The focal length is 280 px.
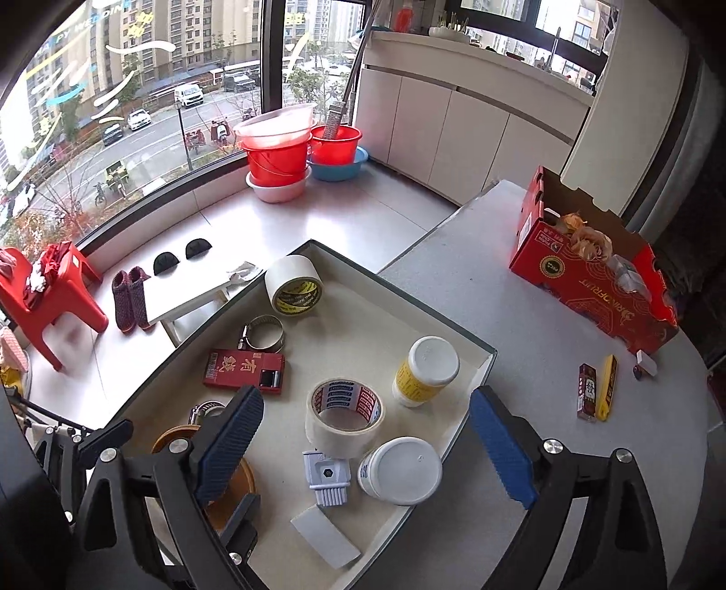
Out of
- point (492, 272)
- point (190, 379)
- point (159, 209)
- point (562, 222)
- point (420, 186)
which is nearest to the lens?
point (190, 379)

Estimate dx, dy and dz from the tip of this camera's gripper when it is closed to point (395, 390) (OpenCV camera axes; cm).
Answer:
(2.2, 2.5, 8.0)

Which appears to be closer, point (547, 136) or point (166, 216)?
point (547, 136)

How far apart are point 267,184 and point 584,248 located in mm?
1257

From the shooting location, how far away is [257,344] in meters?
0.231

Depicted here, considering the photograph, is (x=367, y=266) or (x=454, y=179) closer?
(x=367, y=266)

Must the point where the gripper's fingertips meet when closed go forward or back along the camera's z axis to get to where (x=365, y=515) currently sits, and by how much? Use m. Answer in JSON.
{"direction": "forward", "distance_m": 0.033}

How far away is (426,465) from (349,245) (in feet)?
3.437

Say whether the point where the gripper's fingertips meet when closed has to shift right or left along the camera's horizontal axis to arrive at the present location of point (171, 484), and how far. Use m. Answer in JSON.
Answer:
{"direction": "left", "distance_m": 0.052}

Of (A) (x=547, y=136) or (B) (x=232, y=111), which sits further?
(B) (x=232, y=111)

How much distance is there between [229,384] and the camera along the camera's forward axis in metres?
0.197

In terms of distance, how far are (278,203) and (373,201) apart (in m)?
0.465

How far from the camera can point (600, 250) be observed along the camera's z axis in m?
0.329

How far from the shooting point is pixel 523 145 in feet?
2.798

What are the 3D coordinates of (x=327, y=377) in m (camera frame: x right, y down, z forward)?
(-0.031, 0.054, 0.222)

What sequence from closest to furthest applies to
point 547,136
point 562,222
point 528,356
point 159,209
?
point 528,356 → point 562,222 → point 547,136 → point 159,209

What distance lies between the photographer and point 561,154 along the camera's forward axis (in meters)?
0.754

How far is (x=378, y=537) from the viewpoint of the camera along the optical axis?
0.150 metres

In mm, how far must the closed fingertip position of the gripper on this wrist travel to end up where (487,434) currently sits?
60

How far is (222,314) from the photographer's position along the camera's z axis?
21.3cm

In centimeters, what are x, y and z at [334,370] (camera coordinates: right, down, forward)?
(-2.6, 4.9, 22.6)

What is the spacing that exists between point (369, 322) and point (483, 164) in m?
1.152

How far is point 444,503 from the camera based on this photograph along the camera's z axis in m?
0.174

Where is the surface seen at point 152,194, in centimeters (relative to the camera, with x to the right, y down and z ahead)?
(-103.5, -56.0, 97.4)

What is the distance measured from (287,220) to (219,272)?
53.9 cm

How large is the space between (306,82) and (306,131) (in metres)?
0.484

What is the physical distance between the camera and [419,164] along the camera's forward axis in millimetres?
1298
